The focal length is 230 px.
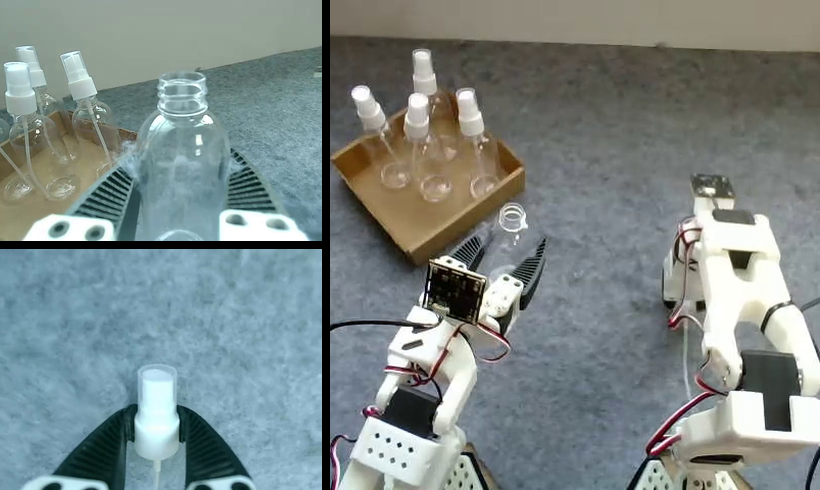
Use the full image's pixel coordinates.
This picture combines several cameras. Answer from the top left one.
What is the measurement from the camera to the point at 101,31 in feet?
1.316

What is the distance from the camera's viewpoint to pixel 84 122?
21.9cm

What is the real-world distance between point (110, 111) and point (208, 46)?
0.311 m

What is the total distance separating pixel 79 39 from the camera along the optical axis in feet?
1.310

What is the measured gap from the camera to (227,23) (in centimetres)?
45.2

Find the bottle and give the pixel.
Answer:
[183,166]

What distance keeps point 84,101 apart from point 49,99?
7.0 cm

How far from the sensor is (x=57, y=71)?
41.7 cm

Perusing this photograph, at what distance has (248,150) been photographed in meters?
0.288

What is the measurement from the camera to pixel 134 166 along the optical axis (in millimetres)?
108

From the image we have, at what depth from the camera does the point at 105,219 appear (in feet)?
0.271

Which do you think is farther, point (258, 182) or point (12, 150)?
point (12, 150)

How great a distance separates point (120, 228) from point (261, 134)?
0.276 metres

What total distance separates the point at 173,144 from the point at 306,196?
201mm

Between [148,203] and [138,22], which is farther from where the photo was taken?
[138,22]

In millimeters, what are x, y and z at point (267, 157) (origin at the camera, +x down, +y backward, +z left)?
(45, -277, -129)

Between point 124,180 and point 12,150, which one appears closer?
point 124,180

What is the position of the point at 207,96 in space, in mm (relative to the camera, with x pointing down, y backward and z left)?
(-41, -405, -83)
